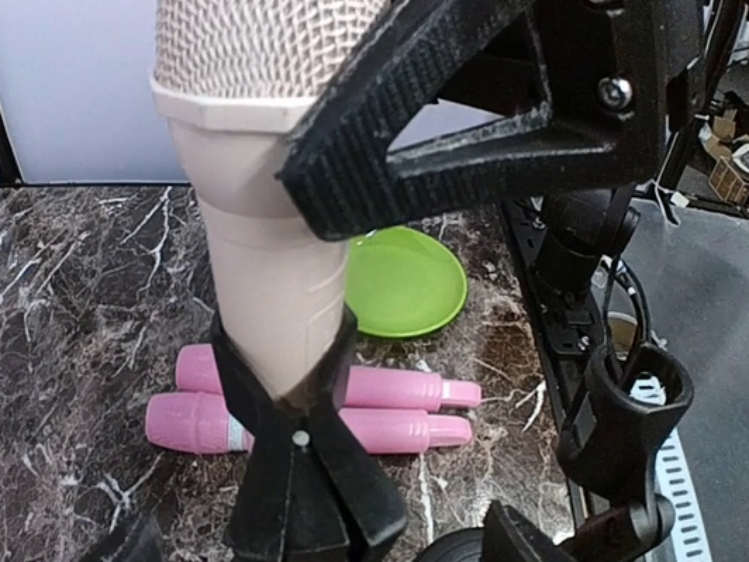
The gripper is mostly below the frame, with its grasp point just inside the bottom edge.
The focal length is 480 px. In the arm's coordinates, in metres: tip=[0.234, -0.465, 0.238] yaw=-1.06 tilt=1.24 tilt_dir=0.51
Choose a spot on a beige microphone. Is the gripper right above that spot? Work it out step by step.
Beige microphone: pixel (258, 20)
Spot straight below the gripper: (322, 543)
Error right in the picture ≈ -0.009 m
Error up in the picture ≈ 0.041 m
Picture right, in the arm's axes = (cos(yaw), sin(yaw)) = (cos(-1.06), sin(-1.06)) = (0.489, -0.872)
Picture up, in the arm's axes = (-sin(yaw), cos(yaw)) = (0.872, 0.489)
Move = error right · picture right + error up · picture up = -0.009 · (0.489, -0.872) + 0.041 · (0.872, 0.489) = (0.031, 0.028) m
Goal = tip + move = (0.234, -0.465) + (0.031, 0.028) = (0.265, -0.437) m
Length of the move = √(0.031² + 0.028²) = 0.042 m
Lined up (within 0.02 m)? 0.042 ≥ 0.02, so no
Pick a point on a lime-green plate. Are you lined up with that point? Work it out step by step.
Lime-green plate: pixel (408, 288)
Spot straight below the gripper: (322, 543)
Error right in the picture ≈ 0.090 m
Error up in the picture ≈ 0.298 m
Picture right, in the arm's axes = (cos(yaw), sin(yaw)) = (cos(-1.06), sin(-1.06)) = (0.489, -0.872)
Picture up, in the arm's axes = (-sin(yaw), cos(yaw)) = (0.872, 0.489)
Move = error right · picture right + error up · picture up = 0.090 · (0.489, -0.872) + 0.298 · (0.872, 0.489) = (0.304, 0.067) m
Goal = tip + move = (0.234, -0.465) + (0.304, 0.067) = (0.538, -0.398) m
Length of the move = √(0.304² + 0.067²) = 0.311 m
Lined up (within 0.02 m)? 0.311 ≥ 0.02, so no
